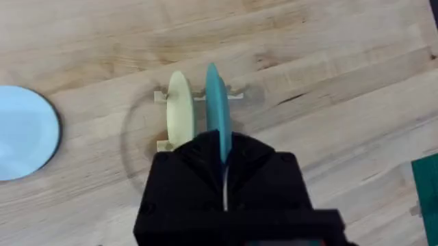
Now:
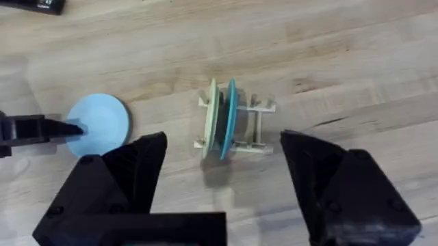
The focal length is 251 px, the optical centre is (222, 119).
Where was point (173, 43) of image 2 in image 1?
[104, 10]
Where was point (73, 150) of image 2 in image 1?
out of view
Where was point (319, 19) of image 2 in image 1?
out of view
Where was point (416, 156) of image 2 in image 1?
[362, 124]
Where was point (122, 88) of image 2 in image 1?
[37, 74]
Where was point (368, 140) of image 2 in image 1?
[325, 114]
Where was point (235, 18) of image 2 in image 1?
out of view
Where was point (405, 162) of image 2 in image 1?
[354, 130]
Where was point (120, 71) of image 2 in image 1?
[29, 50]
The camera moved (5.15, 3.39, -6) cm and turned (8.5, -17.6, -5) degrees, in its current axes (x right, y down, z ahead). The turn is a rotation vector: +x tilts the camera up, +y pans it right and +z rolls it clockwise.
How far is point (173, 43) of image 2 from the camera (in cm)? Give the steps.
In image 1: (104, 10)
Lens distortion: small
Corrected for the turn = (104, 10) rotated by (-8.5, 17.6, 5) degrees = (199, 53)
Disparity in x = 199 − 173 = 26 px
Pixels from centre = 199 − 222 = -23 px
Depth = (focal length × move right − pixels from centre × move ahead) ÷ disparity = (251 × 5.15 − (-23) × (-6)) ÷ 26 = (1292.65 − 138) ÷ 26 = 1154.65 ÷ 26 = 44.4 cm
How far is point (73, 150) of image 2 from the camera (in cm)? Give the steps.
In image 1: out of view, so can't triangulate
Depth ≈ 41.9 cm
